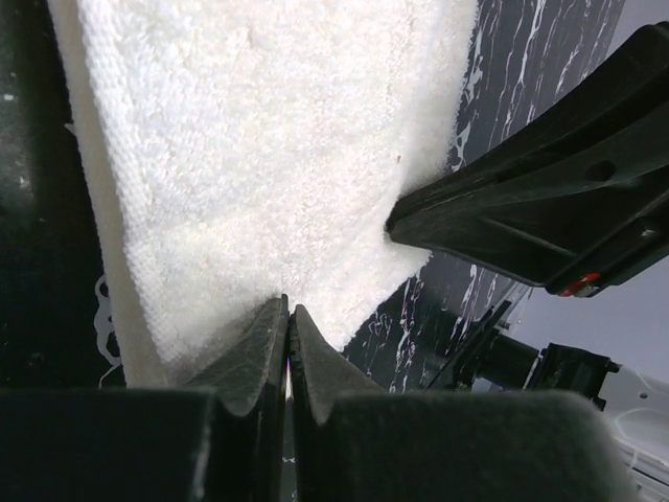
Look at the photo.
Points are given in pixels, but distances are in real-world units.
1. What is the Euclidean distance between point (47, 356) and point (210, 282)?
0.041 metres
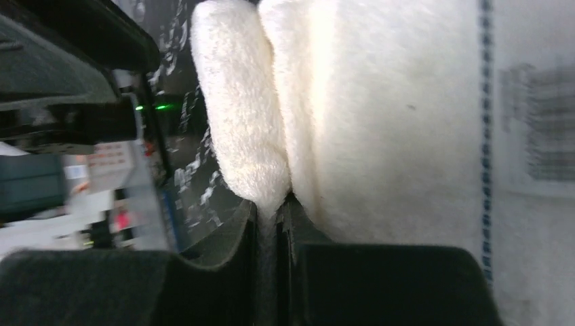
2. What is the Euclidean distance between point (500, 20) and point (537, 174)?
0.036 metres
